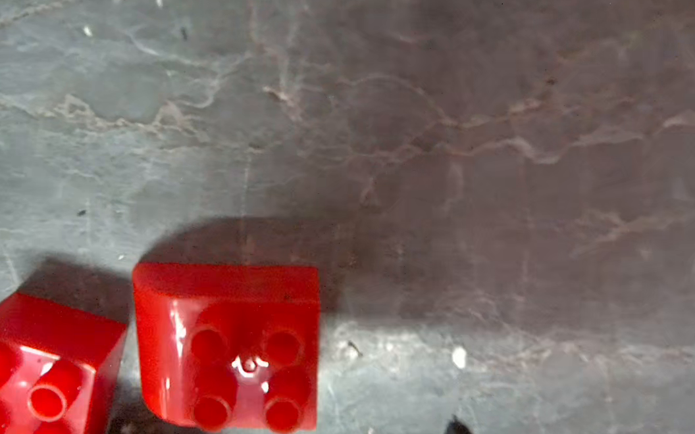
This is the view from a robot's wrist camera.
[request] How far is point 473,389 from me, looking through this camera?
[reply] 130 millimetres
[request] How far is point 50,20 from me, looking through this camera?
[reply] 94 millimetres
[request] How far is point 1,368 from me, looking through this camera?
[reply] 95 millimetres
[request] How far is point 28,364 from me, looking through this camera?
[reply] 98 millimetres
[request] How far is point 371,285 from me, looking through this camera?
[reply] 119 millimetres
